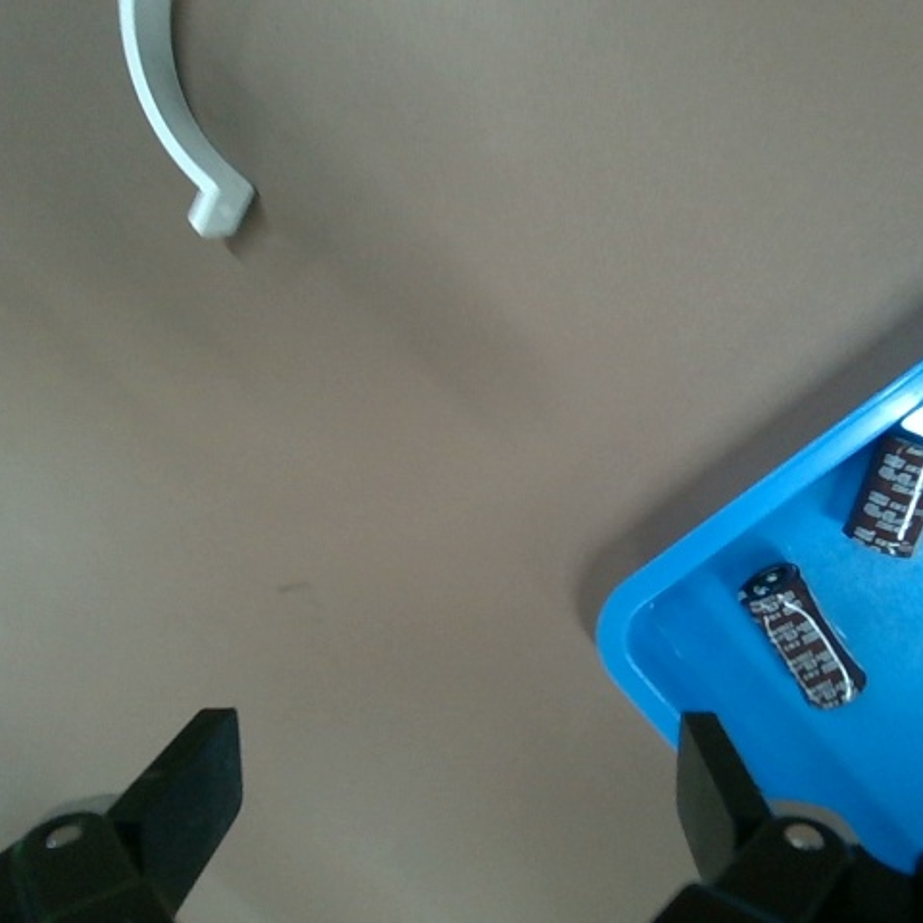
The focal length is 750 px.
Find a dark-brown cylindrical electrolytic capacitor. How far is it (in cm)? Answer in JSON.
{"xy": [908, 470], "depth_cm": 29.4}
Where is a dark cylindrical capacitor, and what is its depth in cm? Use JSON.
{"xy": [775, 597], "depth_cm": 31.7}
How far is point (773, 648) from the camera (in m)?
0.327
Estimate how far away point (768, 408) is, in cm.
32.8
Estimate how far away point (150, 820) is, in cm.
11.5
